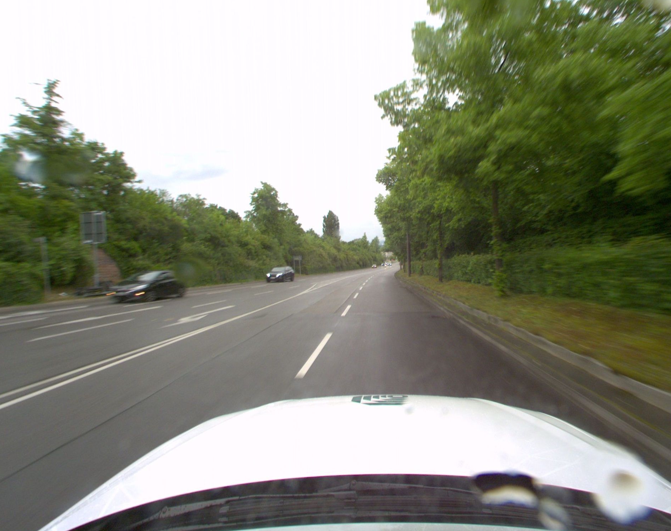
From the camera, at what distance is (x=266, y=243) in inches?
1735

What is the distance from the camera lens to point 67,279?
1852 centimetres

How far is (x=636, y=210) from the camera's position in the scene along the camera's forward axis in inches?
416

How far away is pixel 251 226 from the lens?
1786 inches

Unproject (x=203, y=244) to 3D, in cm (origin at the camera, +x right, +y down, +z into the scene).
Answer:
(-1117, -180, 3151)

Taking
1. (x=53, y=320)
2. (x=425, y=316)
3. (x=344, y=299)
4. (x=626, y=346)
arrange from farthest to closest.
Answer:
(x=344, y=299) > (x=53, y=320) > (x=425, y=316) > (x=626, y=346)

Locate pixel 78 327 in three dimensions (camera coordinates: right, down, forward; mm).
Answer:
(-6945, 1678, 10413)

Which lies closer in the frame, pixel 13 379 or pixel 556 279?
pixel 13 379

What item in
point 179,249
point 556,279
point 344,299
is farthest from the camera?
point 179,249

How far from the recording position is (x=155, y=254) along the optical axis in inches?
1056

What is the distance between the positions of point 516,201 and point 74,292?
74.9 feet

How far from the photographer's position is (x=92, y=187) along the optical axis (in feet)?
75.9

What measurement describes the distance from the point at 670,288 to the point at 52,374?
9.46 m

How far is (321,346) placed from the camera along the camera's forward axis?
273 inches

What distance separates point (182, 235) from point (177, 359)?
79.1ft

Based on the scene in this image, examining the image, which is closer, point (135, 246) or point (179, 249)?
point (135, 246)

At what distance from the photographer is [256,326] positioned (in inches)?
379

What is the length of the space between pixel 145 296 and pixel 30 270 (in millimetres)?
4426

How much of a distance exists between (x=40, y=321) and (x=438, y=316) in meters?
12.6

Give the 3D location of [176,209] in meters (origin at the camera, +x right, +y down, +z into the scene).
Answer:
(-13.69, -4.82, 32.13)

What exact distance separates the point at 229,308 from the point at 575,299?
11867 millimetres

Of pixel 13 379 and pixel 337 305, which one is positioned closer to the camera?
pixel 13 379

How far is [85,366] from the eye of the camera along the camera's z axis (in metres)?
6.31
